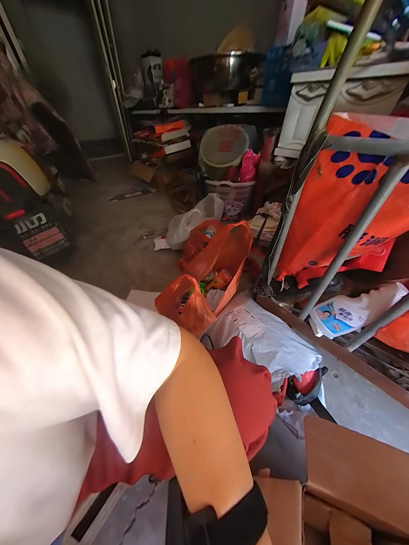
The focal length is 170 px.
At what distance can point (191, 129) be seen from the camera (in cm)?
174.0

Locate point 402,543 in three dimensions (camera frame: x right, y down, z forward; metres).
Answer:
(0.271, 0.369, 0.238)

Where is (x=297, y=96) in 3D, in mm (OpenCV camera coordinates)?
(481, -916, 908)

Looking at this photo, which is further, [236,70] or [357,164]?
[236,70]

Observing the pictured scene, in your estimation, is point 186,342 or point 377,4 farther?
point 377,4

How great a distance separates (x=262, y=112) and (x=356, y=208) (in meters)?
1.309

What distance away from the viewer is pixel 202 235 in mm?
1019

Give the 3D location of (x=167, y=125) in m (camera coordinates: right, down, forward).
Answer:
(-0.367, -1.468, 1.745)

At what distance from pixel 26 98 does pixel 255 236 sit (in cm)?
163.9

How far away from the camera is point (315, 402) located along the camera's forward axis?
0.509 m

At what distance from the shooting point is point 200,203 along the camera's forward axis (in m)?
1.073

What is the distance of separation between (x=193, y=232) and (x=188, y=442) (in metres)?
0.919

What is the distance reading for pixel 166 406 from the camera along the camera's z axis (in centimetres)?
17.6

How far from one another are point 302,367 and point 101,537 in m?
0.627

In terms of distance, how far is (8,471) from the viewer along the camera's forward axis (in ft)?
0.422

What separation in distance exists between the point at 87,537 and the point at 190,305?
551 mm

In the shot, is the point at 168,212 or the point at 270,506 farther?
the point at 168,212

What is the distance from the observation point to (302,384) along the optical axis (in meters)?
0.529

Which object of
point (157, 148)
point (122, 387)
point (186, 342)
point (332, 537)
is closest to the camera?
point (122, 387)

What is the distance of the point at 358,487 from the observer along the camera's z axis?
25.6cm

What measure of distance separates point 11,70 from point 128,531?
217.6 centimetres

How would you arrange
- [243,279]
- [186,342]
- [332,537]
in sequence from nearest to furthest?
[186,342], [332,537], [243,279]

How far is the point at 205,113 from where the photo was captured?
5.239 feet
